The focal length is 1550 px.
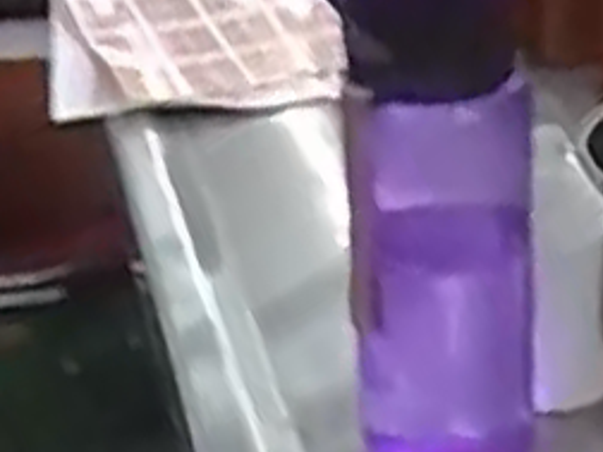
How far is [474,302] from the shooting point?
59.6 cm

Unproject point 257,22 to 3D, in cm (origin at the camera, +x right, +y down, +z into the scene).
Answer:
(-3.0, -14.1, 108.0)

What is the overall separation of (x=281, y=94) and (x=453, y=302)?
0.441 meters

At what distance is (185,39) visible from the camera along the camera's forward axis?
3.339 feet

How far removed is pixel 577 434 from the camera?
0.655 meters

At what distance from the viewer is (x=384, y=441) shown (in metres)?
0.636

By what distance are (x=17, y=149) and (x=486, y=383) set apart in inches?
36.04

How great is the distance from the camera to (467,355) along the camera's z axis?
611 mm

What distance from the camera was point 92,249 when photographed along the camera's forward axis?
1420 mm

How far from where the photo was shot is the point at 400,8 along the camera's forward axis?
53.2 cm

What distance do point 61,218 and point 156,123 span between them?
422 mm

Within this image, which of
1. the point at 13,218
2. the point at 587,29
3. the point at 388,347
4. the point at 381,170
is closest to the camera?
the point at 381,170

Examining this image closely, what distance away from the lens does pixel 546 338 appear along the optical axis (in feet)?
2.133

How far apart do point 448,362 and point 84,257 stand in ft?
2.796

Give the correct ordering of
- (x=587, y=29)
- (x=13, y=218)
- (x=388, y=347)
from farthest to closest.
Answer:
1. (x=13, y=218)
2. (x=587, y=29)
3. (x=388, y=347)

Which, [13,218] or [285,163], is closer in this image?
[285,163]

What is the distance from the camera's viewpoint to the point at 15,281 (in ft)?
4.747

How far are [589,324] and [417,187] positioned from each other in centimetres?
14.1

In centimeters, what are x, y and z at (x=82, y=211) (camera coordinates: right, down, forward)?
(-19.3, -1.3, 139.8)

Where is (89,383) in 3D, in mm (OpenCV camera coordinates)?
(-252, 189, 1889)

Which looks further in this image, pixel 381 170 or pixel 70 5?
pixel 70 5

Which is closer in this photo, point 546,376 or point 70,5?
point 546,376
